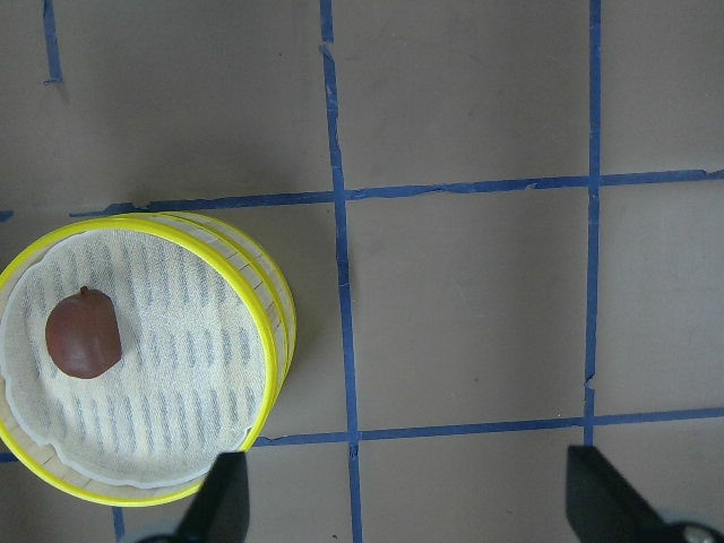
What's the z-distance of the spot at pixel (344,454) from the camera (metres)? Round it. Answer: 0.53 metres
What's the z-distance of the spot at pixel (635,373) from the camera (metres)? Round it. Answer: 0.52 metres
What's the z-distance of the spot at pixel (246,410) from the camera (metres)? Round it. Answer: 0.43 metres
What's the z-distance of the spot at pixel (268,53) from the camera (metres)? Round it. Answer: 0.47 metres
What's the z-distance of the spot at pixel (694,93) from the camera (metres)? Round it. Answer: 0.48 metres
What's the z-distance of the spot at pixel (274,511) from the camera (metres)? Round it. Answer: 0.54 metres
